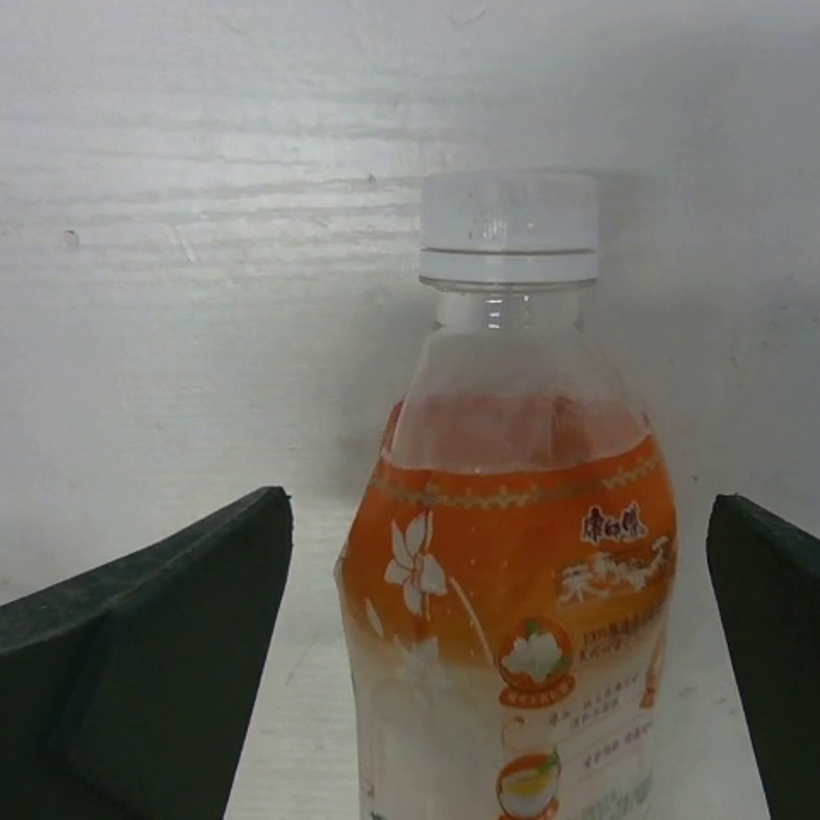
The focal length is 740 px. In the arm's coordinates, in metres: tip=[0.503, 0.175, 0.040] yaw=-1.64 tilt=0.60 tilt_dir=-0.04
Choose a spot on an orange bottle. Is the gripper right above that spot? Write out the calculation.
Orange bottle: at (504, 564)
Going straight down, the gripper lands at: (497, 499)
Error right in the picture ≈ 0.003 m
Error up in the picture ≈ 0.005 m (as if seen from straight overhead; perspective puts the point's pixel below the landing spot)
Picture right, in the arm's axes = (cos(yaw), sin(yaw)) = (cos(-1.64), sin(-1.64)) = (-0.069, -0.998)
Picture up, in the arm's axes = (-sin(yaw), cos(yaw)) = (0.998, -0.069)
Move = error right * picture right + error up * picture up = 0.003 * (-0.069, -0.998) + 0.005 * (0.998, -0.069) = (0.005, -0.003) m
Goal = tip + move = (0.503, 0.175) + (0.005, -0.003) = (0.508, 0.172) m
Distance to move = sqrt(0.005^2 + (-0.003)^2) = 0.006 m
Lined up (within 0.02 m)? 0.006 < 0.02, so yes
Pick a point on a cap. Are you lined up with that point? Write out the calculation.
Cap: at (509, 221)
Going straight down, the gripper lands at: (497, 499)
Error right in the picture ≈ 0.003 m
Error up in the picture ≈ 0.055 m
Picture right, in the arm's axes = (cos(yaw), sin(yaw)) = (cos(-1.64), sin(-1.64)) = (-0.069, -0.998)
Picture up, in the arm's axes = (-sin(yaw), cos(yaw)) = (0.998, -0.069)
Move = error right * picture right + error up * picture up = 0.003 * (-0.069, -0.998) + 0.055 * (0.998, -0.069) = (0.055, -0.007) m
Goal = tip + move = (0.503, 0.175) + (0.055, -0.007) = (0.558, 0.168) m
Distance to move = sqrt(0.055^2 + (-0.007)^2) = 0.055 m
Lined up (within 0.02 m)? 0.055 >= 0.02, so no
